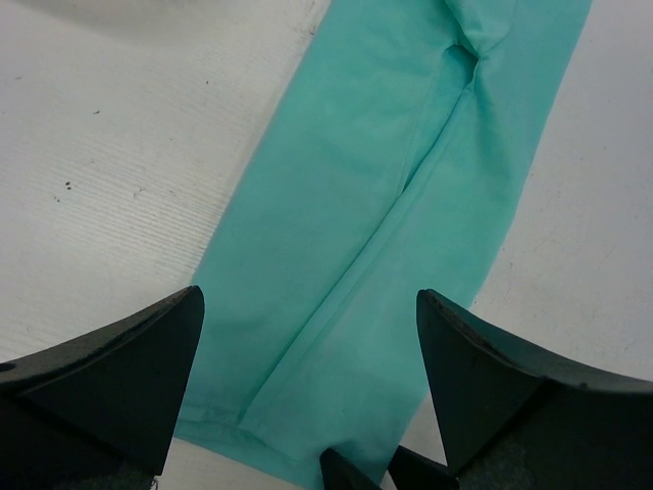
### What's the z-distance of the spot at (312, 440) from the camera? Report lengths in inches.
The spot at (312, 440) sits about 11.4 inches away.

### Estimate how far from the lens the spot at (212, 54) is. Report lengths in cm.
Somewhere near 28.6 centimetres.

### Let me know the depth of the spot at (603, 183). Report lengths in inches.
About 16.5 inches.

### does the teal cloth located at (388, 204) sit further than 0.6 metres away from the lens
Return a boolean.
false

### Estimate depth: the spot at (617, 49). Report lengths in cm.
Close to 44.0 centimetres.

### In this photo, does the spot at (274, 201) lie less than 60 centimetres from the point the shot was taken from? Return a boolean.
true

